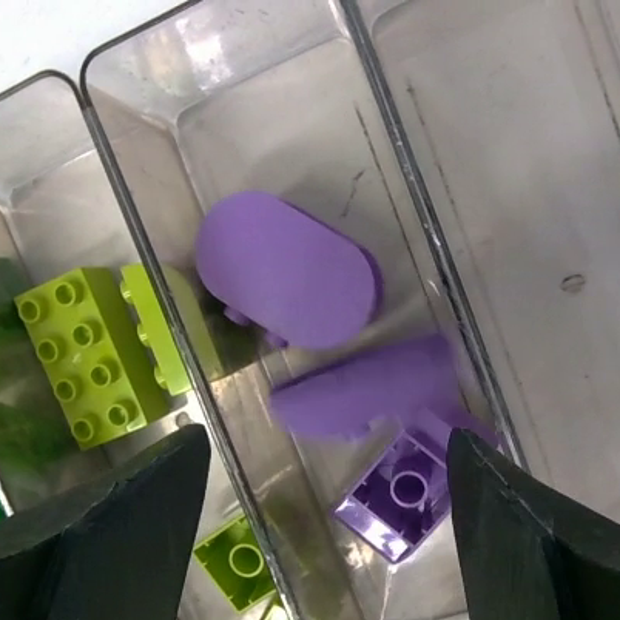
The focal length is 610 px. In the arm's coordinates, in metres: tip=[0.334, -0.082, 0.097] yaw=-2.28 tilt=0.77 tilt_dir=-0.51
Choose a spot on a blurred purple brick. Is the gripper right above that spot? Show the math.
Blurred purple brick: at (366, 387)
Going straight down, the gripper lands at: (367, 398)
Offset right in the picture ~ 0.000 m
Offset up in the picture ~ 0.004 m
Picture right, in the arm's axes = (cos(yaw), sin(yaw)) = (cos(-2.28), sin(-2.28)) = (-0.651, -0.759)
Picture up, in the arm's axes = (-sin(yaw), cos(yaw)) = (0.759, -0.651)
Move = offset right * picture right + offset up * picture up = 0.000 * (-0.651, -0.759) + 0.004 * (0.759, -0.651) = (0.003, -0.003) m
Goal = tip + move = (0.334, -0.082) + (0.003, -0.003) = (0.337, -0.085) m
Length of the move = sqrt(0.003**2 + (-0.003)**2) = 0.004 m
Lined up (within 0.02 m)? 0.004 < 0.02, so yes
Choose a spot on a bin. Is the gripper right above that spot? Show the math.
Bin: at (306, 125)
Going straight down, the gripper lands at: (367, 398)
Offset right in the picture ~ -0.027 m
Offset up in the picture ~ 0.096 m
Picture right, in the arm's axes = (cos(yaw), sin(yaw)) = (cos(-2.28), sin(-2.28)) = (-0.651, -0.759)
Picture up, in the arm's axes = (-sin(yaw), cos(yaw)) = (0.759, -0.651)
Move = offset right * picture right + offset up * picture up = -0.027 * (-0.651, -0.759) + 0.096 * (0.759, -0.651) = (0.090, -0.042) m
Goal = tip + move = (0.334, -0.082) + (0.090, -0.042) = (0.424, -0.124) m
Length of the move = sqrt(0.090**2 + (-0.042)**2) = 0.099 m
Lined up (within 0.02 m)? 0.099 >= 0.02, so no
